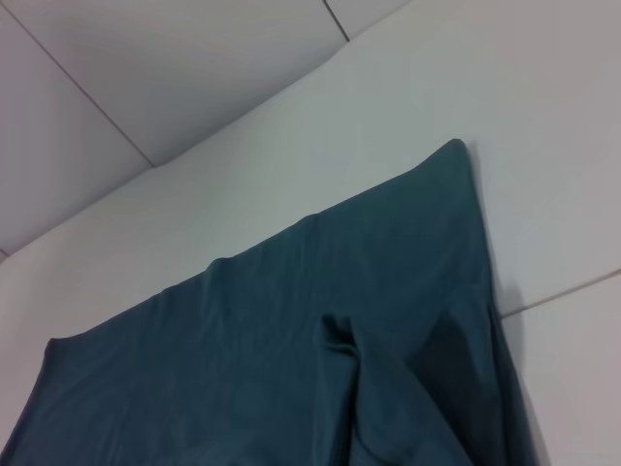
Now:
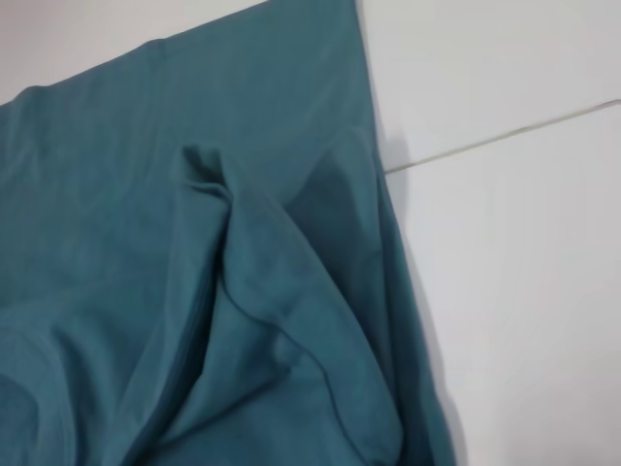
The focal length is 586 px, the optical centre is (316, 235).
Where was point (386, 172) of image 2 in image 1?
[503, 316]
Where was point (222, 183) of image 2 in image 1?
[353, 343]
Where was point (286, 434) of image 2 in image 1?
out of view
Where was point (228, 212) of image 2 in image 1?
[357, 368]
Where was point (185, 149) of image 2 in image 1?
[324, 317]
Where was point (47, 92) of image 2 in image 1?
[229, 263]
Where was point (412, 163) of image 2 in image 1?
[526, 306]
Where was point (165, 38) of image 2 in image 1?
[318, 213]
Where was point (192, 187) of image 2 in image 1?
[329, 348]
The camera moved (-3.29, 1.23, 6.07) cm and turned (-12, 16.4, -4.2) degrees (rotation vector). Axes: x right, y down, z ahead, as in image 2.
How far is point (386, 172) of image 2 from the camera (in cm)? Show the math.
Match in image 1: (503, 316)
Lens distortion: small
With the camera's turn undone = (503, 316) rotated by (12, -16.4, 4.2) degrees = (326, 198)
Parallax in x = 326 - 386 = -60 px
Pixels from centre = 326 - 316 = 10 px
Depth = (focal length * move right - pixels from centre * move ahead) / parallax = (586 * (-3.29) - 10 * 6.07) / (-60) = (-1927.94 - 60.7) / (-60) = -1988.64 / (-60) = 33.1 cm
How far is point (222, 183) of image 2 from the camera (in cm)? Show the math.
Match in image 1: (353, 343)
Lens distortion: small
With the camera's turn undone = (353, 343) rotated by (12, -16.4, 4.2) degrees = (180, 216)
Parallax in x = 180 - 222 = -42 px
Pixels from centre = 180 - 316 = -136 px
Depth = (focal length * move right - pixels from centre * move ahead) / parallax = (586 * (-3.29) - (-136) * 6.07) / (-42) = (-1927.94 - (-825.52)) / (-42) = -1102.42 / (-42) = 26.2 cm
